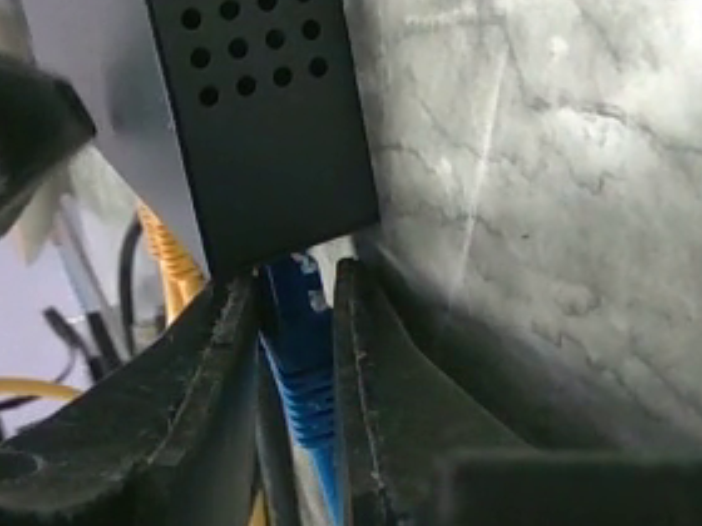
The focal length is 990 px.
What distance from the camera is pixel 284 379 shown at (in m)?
0.148

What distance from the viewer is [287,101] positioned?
125 millimetres

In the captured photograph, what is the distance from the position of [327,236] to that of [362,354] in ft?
0.109

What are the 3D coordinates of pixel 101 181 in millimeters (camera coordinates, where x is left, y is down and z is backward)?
(110, -36, -433)

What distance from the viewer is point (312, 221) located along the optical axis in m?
0.132

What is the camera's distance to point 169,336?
0.362 feet

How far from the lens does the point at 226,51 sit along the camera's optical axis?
120 millimetres

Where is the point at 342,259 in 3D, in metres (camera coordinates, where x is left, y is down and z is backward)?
(0.001, -0.001, -0.143)

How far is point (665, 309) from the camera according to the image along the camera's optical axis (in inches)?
3.32

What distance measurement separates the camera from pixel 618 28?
0.077 metres

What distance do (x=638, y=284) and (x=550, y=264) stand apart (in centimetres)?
1.4

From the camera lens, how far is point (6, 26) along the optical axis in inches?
23.22

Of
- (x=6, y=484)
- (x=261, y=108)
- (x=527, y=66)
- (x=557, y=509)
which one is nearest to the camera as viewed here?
(x=557, y=509)

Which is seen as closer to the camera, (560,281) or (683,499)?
(683,499)

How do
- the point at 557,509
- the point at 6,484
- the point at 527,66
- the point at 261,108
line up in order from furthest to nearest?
the point at 261,108, the point at 527,66, the point at 6,484, the point at 557,509

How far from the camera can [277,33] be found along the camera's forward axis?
4.85 inches

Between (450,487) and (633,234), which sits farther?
(633,234)

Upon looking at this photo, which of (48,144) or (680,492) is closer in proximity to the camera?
(680,492)

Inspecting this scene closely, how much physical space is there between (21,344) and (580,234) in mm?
806

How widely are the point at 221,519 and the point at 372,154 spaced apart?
0.174 feet

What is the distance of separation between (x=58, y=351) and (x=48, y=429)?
80.4 centimetres

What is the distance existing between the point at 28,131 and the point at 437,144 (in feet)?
0.338

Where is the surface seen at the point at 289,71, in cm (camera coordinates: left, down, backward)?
(0.8, -2.5, -12.5)
